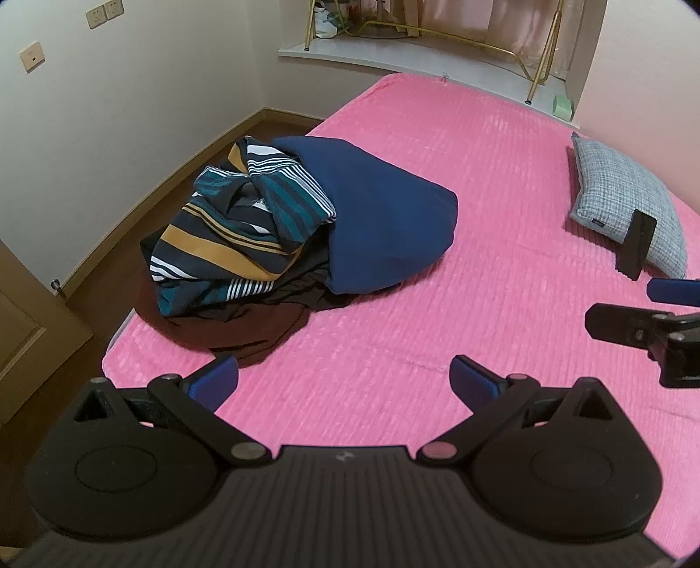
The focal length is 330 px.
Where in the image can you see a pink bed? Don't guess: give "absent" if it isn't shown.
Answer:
column 503, row 184
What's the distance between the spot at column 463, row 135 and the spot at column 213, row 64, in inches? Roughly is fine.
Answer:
about 50 inches
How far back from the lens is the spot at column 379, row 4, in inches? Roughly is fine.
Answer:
about 53 inches
